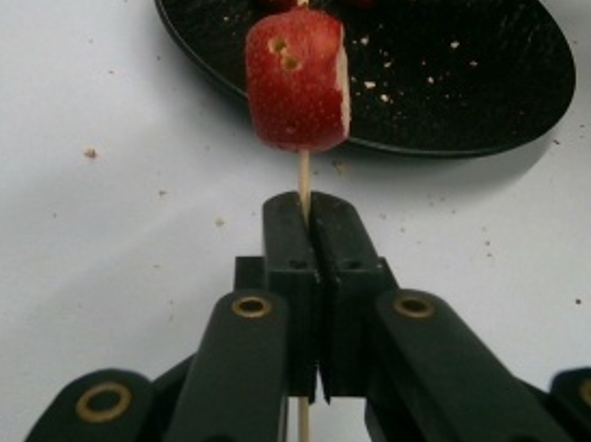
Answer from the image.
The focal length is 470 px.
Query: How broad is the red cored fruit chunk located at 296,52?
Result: 1.8cm
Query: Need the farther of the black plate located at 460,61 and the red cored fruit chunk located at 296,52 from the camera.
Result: the black plate
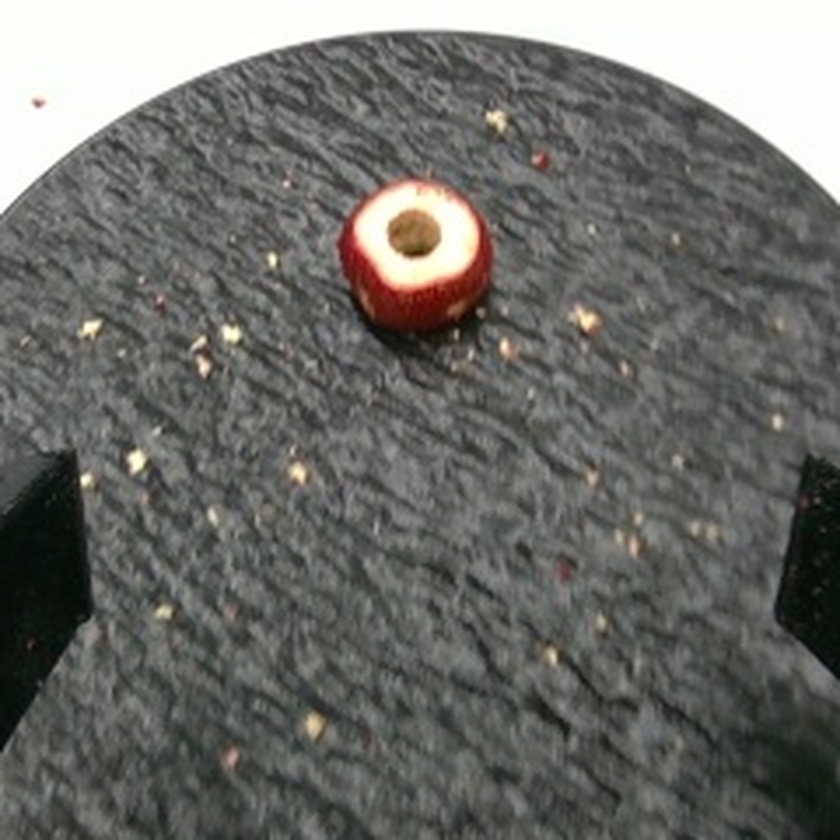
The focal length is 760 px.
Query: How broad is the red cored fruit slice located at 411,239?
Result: 2.9cm
